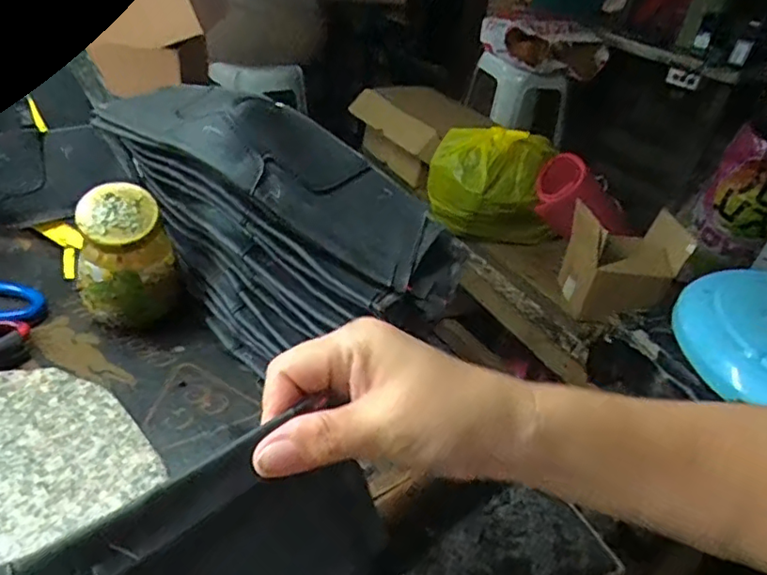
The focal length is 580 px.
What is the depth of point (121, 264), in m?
0.41
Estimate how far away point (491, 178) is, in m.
1.05
